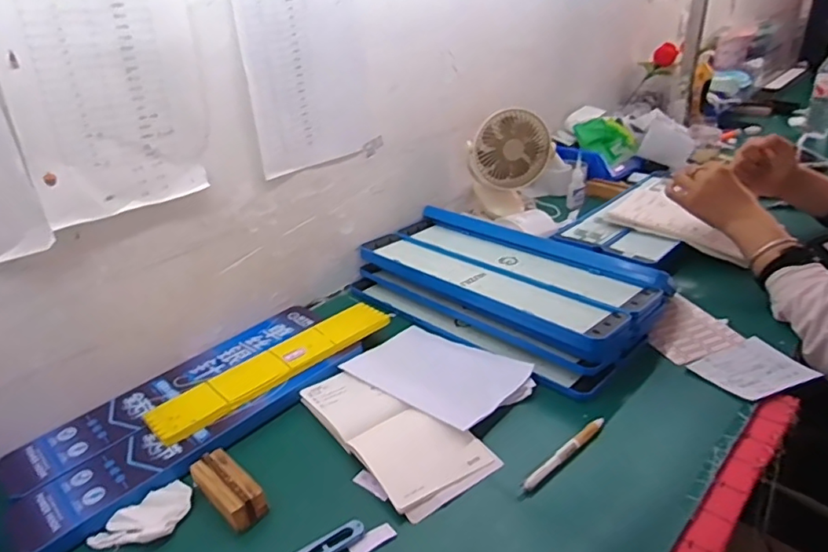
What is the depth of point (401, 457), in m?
0.624
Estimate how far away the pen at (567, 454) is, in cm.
58.5
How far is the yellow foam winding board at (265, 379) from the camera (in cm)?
73.1
